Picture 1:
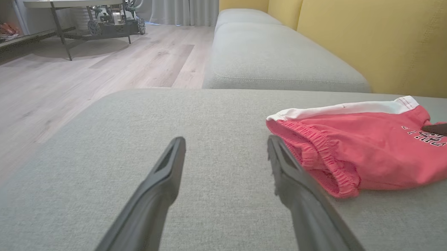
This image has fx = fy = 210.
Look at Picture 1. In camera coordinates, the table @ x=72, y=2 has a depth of one hundred sixty-one centimetres.
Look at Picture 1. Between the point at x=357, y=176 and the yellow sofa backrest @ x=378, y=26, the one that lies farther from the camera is the yellow sofa backrest @ x=378, y=26.
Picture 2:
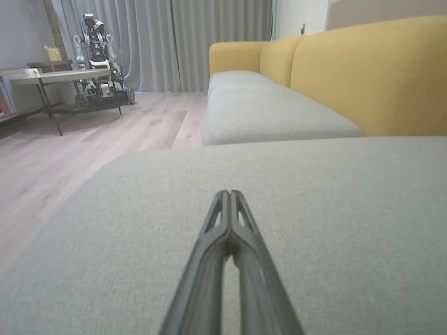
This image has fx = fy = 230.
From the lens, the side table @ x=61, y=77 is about one hundred eighty-six centimetres away.
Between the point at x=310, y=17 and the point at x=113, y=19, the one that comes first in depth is the point at x=310, y=17.
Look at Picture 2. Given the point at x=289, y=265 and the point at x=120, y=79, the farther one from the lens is the point at x=120, y=79.
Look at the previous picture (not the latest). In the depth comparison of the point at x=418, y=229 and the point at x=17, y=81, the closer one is the point at x=418, y=229.
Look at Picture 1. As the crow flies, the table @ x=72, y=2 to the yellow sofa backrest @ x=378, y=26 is two hundred twelve centimetres.
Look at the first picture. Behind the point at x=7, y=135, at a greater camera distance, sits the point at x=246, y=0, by one hundred sixty centimetres.
